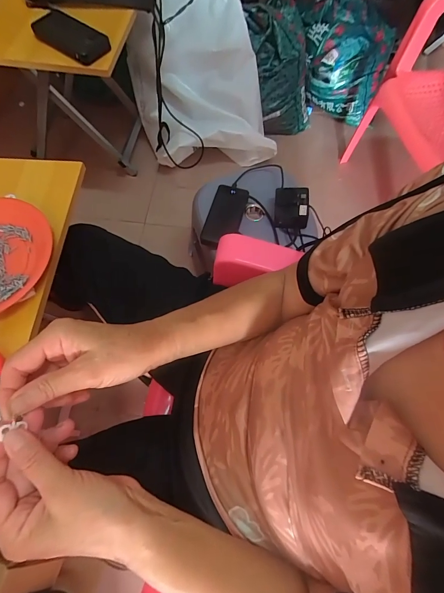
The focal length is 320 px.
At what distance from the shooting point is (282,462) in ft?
0.950

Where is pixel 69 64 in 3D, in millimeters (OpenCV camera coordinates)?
(-295, -448, 615)

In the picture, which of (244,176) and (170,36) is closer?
(244,176)

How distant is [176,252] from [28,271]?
0.627 m

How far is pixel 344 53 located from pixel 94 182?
0.893 metres

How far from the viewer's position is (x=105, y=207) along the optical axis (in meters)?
1.069

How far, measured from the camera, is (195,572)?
0.785 feet

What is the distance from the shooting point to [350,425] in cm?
24.3

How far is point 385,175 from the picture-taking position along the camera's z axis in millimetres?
1213

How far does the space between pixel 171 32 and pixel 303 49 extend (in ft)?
1.295

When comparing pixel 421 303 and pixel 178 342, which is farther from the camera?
pixel 178 342

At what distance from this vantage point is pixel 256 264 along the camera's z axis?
1.527 feet

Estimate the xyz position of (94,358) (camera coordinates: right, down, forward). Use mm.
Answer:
(-102, 50, 255)

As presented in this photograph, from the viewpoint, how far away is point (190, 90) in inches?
39.11

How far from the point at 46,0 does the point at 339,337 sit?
909 mm

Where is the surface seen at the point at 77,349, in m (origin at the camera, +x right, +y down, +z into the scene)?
(-0.118, 0.043, 0.259)

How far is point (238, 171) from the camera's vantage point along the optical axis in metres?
1.138

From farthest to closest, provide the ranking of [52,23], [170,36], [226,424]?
1. [170,36]
2. [52,23]
3. [226,424]

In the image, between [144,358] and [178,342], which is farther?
[178,342]

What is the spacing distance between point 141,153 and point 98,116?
0.634 ft

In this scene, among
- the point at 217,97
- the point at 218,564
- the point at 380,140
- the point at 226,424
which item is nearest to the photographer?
the point at 218,564

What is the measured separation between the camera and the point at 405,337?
0.220 m

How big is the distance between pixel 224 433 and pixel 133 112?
1.204m
